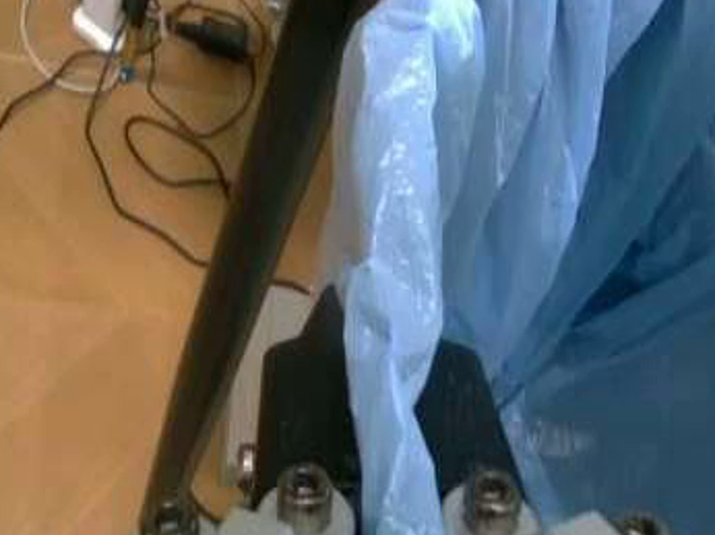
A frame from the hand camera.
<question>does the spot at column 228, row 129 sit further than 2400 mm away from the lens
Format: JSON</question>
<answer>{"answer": false}</answer>
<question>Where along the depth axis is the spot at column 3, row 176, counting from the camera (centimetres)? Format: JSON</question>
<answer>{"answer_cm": 100}</answer>
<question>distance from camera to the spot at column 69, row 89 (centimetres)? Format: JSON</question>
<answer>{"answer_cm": 114}</answer>
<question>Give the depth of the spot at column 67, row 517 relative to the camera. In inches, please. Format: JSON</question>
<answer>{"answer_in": 31}</answer>
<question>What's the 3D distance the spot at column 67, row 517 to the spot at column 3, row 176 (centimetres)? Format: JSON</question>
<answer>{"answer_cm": 44}</answer>
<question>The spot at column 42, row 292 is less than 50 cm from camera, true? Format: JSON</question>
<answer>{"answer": false}</answer>
